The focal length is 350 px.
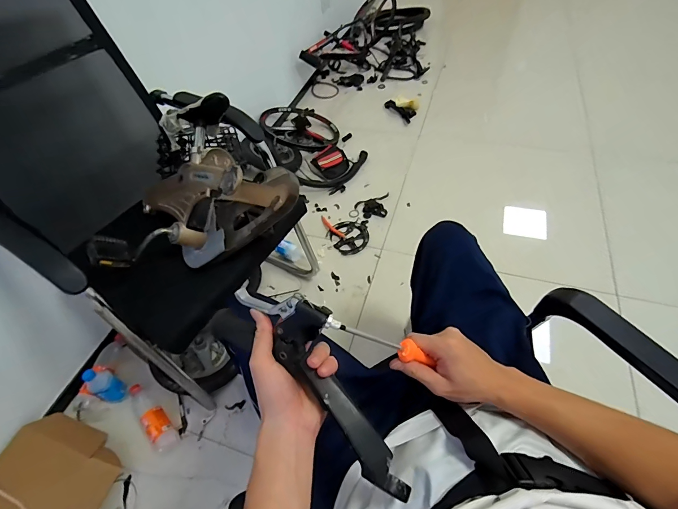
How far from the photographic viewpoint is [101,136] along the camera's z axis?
99.7 cm

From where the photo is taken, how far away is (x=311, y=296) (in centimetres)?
126.6

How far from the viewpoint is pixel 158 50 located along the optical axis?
1.88 metres

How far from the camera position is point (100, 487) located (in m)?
0.91

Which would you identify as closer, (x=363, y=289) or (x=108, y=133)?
(x=108, y=133)

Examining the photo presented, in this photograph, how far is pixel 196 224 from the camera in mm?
765

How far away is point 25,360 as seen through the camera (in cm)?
95.4

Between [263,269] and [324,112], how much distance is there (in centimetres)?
119.1

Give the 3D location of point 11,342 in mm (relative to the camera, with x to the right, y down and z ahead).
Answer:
(-853, 229, 912)

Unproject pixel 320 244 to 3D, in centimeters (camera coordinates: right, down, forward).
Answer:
(-7.6, -4.2, 141.0)

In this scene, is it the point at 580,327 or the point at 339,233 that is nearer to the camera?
the point at 580,327

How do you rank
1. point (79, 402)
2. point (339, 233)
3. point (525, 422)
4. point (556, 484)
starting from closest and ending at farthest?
point (556, 484)
point (525, 422)
point (79, 402)
point (339, 233)

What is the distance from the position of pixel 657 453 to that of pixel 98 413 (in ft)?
4.20

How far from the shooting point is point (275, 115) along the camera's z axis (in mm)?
1878

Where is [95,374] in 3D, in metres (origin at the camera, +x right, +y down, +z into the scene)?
(-0.695, 0.343, 1.000)

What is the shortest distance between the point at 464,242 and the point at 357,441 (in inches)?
18.02

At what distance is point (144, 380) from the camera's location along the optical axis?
3.659 ft

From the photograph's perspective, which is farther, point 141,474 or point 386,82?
point 386,82

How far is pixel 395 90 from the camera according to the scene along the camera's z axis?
2.09 m

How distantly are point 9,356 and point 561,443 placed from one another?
1.23m

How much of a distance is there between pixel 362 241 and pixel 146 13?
1626 millimetres

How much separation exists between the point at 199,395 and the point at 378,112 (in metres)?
1.70

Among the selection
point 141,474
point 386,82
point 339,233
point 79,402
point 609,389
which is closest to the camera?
point 609,389
